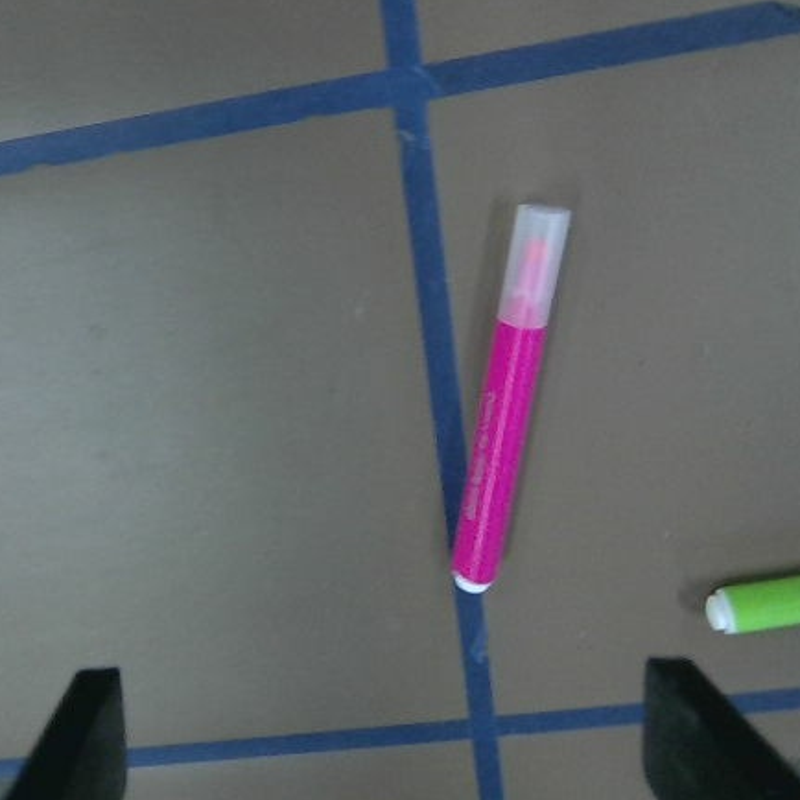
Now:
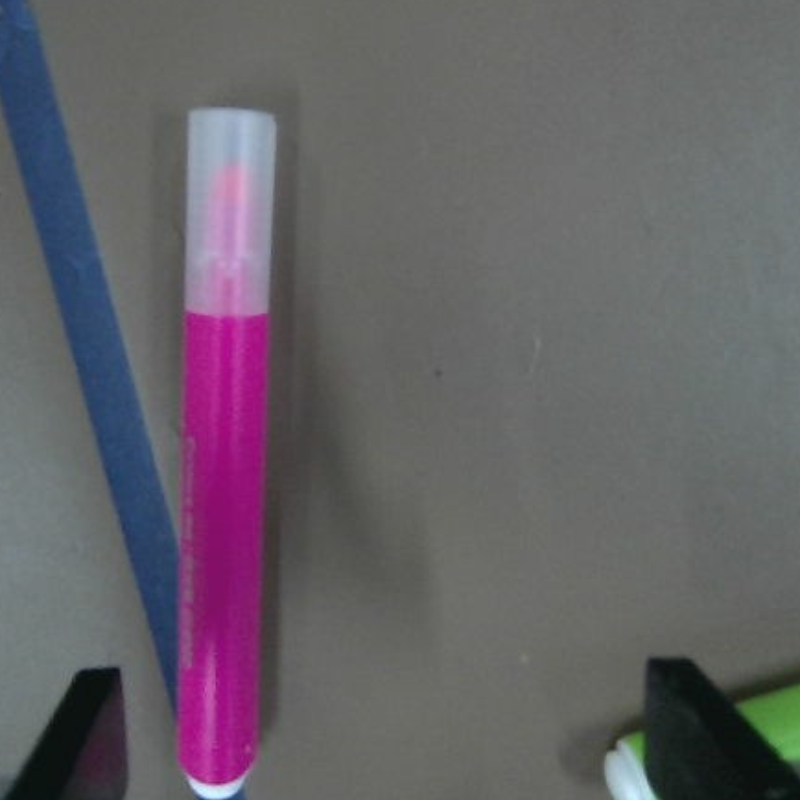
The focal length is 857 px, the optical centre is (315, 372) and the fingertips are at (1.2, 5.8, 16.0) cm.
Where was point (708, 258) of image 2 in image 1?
out of view
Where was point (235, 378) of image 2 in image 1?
[522, 362]
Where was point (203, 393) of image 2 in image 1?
[502, 368]
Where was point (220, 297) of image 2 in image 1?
[523, 317]
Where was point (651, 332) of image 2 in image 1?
[781, 349]
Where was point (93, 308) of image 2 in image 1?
[438, 310]
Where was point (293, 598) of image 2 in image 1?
[532, 488]
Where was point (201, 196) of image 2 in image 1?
[519, 256]
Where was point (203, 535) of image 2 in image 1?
[489, 446]
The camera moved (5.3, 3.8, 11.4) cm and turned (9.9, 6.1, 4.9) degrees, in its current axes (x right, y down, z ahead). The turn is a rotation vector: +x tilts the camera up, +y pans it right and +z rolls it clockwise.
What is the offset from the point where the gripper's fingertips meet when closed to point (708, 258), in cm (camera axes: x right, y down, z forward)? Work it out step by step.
In image 1: out of view, so can't triangulate
Depth ≈ 16.8 cm
Right of the camera = (x − centre x) × depth ÷ focal length = (708 − 315) × 16.8 ÷ 857 = 7.7 cm
Down from the camera = (y − centre y) × depth ÷ focal length = (258 − 372) × 16.8 ÷ 857 = -2.2 cm
Offset = (right, down, depth) − fingertips = (7.7, -2.2, 16.8) − (1.2, 5.8, 16.0) = (6.5, -8.0, 0.8) cm
Between the fingers? no
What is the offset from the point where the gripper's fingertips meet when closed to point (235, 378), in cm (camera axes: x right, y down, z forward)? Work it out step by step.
In image 1: (522, 362)
Lens distortion: small
Without the rotation = (522, 362) rotated by (-9.9, -6.1, -4.9) degrees = (434, 496)
Shift in x = 434 − 235 = 199 px
Pixels from centre = 434 − 315 = 119 px
Depth = (focal length × move right − pixels from centre × move ahead) ÷ shift = (857 × 5.3 − 119 × 11.4) ÷ 199 = (4542.1 − 1356.6) ÷ 199 = 3185.5 ÷ 199 = 16.0 cm
Right of the camera = (x − centre x) × depth ÷ focal length = (235 − 315) × 16.0 ÷ 857 = -1.5 cm
Down from the camera = (y − centre y) × depth ÷ focal length = (378 − 372) × 16.0 ÷ 857 = 0.1 cm
Offset = (right, down, depth) − fingertips = (-1.5, 0.1, 16.0) − (1.2, 5.8, 16.0) = (-2.7, -5.7, 0.0) cm
Between the fingers? no
